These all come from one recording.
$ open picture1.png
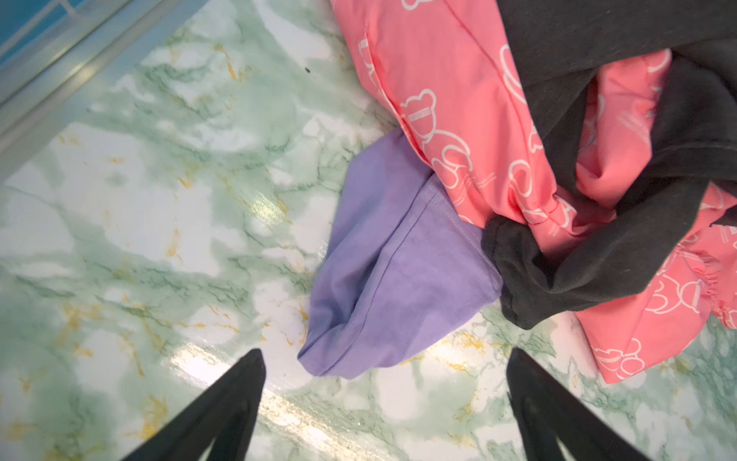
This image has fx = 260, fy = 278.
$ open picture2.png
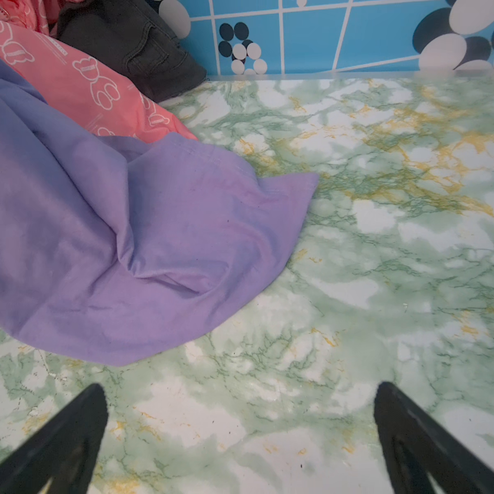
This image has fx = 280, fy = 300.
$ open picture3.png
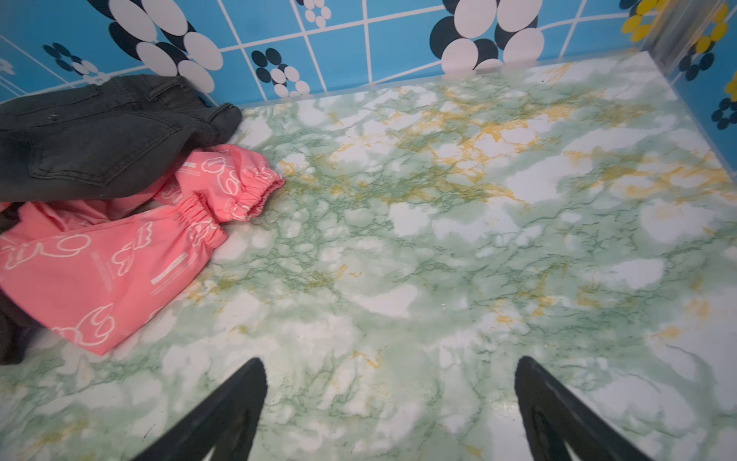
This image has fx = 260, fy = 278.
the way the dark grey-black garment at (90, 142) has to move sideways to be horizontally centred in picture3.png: right.
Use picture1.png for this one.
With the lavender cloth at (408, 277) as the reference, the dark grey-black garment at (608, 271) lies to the right in the picture.
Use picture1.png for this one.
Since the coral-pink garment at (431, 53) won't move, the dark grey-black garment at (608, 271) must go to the left in the image to meet it.
